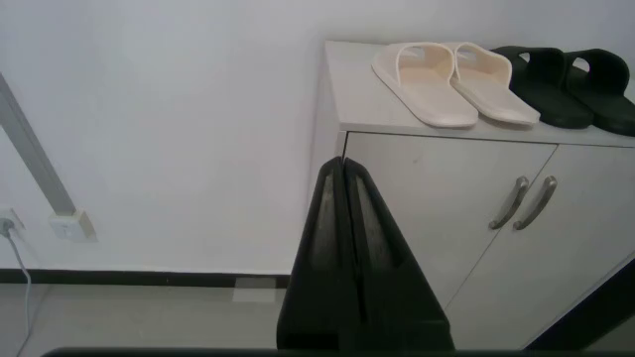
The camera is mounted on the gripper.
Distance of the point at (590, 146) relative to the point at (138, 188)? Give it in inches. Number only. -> 34.0
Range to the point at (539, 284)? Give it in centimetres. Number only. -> 60.9
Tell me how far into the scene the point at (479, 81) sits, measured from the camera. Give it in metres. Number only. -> 0.438
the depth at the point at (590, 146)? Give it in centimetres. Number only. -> 40.5
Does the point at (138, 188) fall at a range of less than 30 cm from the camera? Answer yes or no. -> no
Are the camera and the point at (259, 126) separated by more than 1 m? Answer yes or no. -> no
